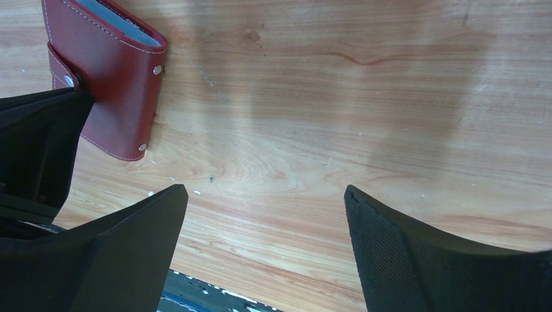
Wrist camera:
I'm checking: the spot at x=185, y=36 further than 74 mm from the camera?
=> yep
Q: distance between the spot at x=234, y=55 and the spot at x=542, y=96 in millimetres? Digits only.
=> 145
Estimate how far from the lens the spot at x=172, y=229 is. Report lengths in millimetres. Digits only.
=> 129
